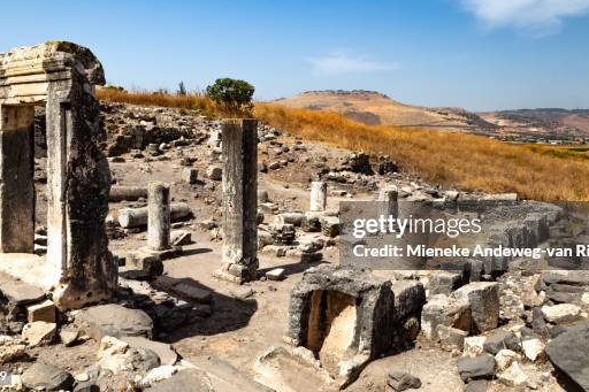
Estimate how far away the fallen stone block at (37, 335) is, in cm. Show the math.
Opposite edges: (21, 333), (56, 333)
Physical size ≈ 39.4 cm
Size in the image = 56 - 21 = 35 px
Focal length ≈ 470 px
Distance = focal length · physical size / size in the image = 470 · 39.4 / 35 = 529.1 cm
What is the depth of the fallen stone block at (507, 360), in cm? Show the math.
Opposite edges: (496, 369), (518, 354)
Physical size ≈ 31.2 cm
Size in the image = √((518 - 496)² + (369 - 354)²) = 27 px
Distance = focal length · physical size / size in the image = 470 · 31.2 / 27 = 543.1 cm
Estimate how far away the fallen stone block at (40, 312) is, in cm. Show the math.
Opposite edges: (27, 311), (56, 311)
Physical size ≈ 35.6 cm
Size in the image = 56 - 27 = 29 px
Distance = focal length · physical size / size in the image = 470 · 35.6 / 29 = 577.0 cm
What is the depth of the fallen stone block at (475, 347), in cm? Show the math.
Opposite edges: (463, 345), (483, 345)
Physical size ≈ 26.3 cm
Size in the image = 483 - 463 = 20 px
Distance = focal length · physical size / size in the image = 470 · 26.3 / 20 = 618.0 cm
